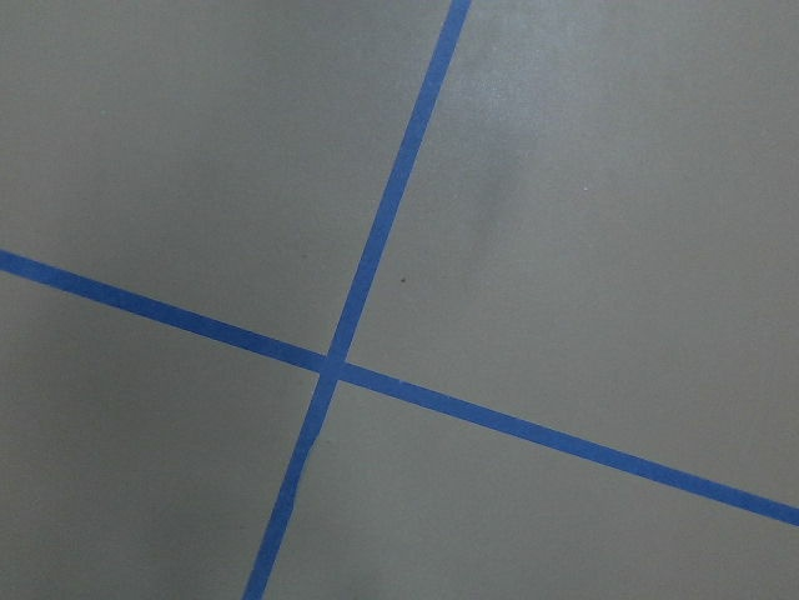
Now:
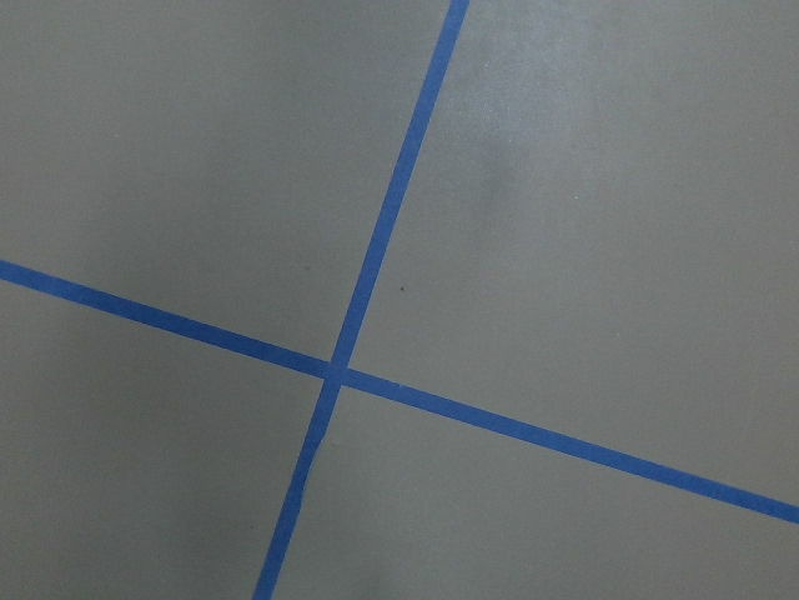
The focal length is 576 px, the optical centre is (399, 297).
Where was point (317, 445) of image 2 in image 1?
[311, 442]
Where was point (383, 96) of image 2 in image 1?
[387, 78]
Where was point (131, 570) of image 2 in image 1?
[113, 572]
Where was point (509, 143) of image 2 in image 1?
[518, 130]
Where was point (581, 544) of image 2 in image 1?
[582, 547]
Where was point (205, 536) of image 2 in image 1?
[192, 537]
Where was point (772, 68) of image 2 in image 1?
[787, 59]
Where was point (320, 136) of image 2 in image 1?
[319, 118]
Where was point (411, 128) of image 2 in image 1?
[415, 111]
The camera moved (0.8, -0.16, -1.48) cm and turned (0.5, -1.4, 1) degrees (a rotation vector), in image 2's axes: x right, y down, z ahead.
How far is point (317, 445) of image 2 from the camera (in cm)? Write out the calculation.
Match in image 1: (311, 442)
Lens distortion: small
Without the rotation = (311, 442) rotated by (-0.5, 1.4, -1) degrees = (328, 448)
Disparity in x = 328 - 317 = 11 px
Pixels from centre = 328 - 399 = -71 px
Depth = (focal length * move right - pixels from centre * move ahead) / disparity = (576 * 0.8 - (-71) * (-1.48)) / 11 = (460.8 - 105.08) / 11 = 355.72 / 11 = 32.3 cm
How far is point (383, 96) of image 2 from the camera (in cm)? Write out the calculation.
Match in image 1: (387, 78)
Lens distortion: small
Without the rotation = (387, 78) rotated by (-0.5, 1.4, -1) degrees = (397, 84)
Disparity in x = 397 - 383 = 14 px
Pixels from centre = 397 - 399 = -2 px
Depth = (focal length * move right - pixels from centre * move ahead) / disparity = (576 * 0.8 - (-2) * (-1.48)) / 14 = (460.8 - 2.96) / 14 = 457.84 / 14 = 32.7 cm
